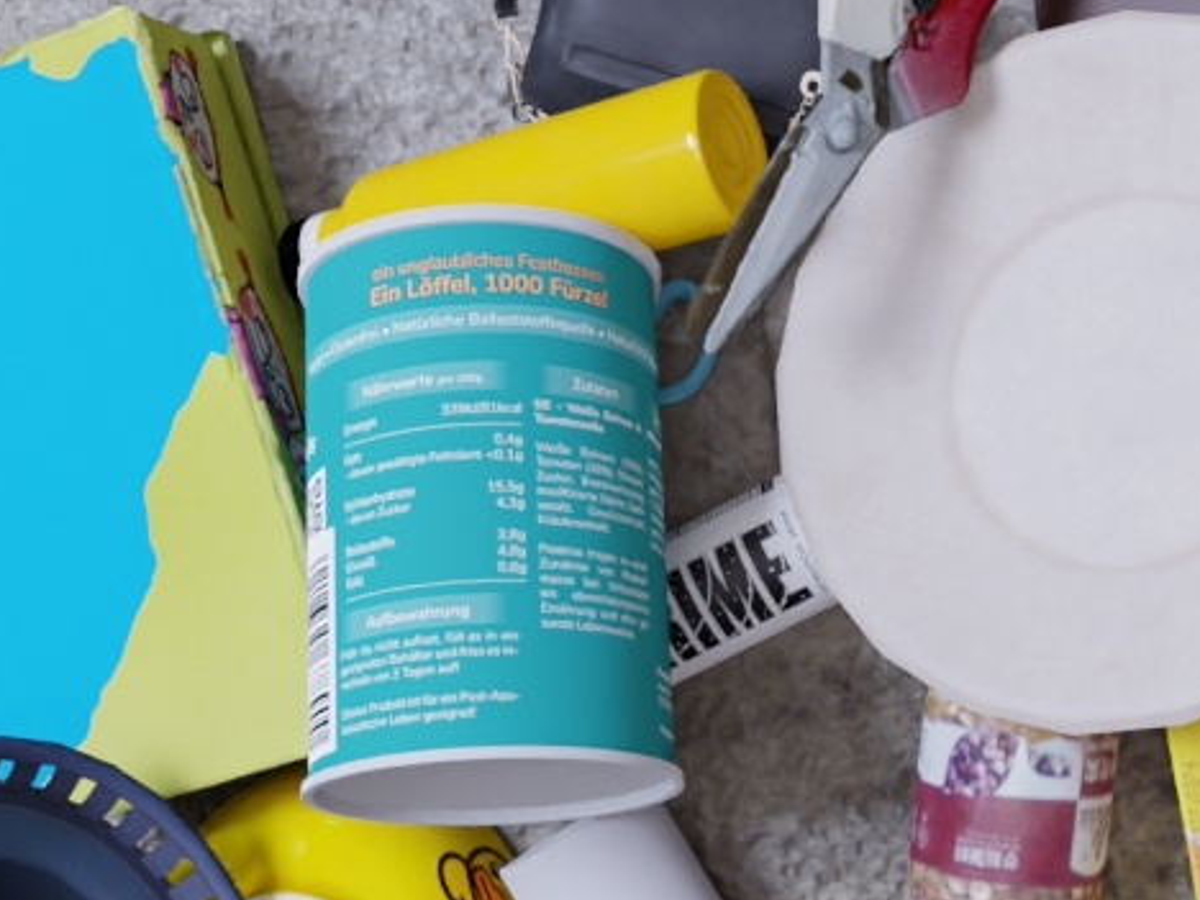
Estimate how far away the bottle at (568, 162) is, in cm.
66.2
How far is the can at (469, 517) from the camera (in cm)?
63.1
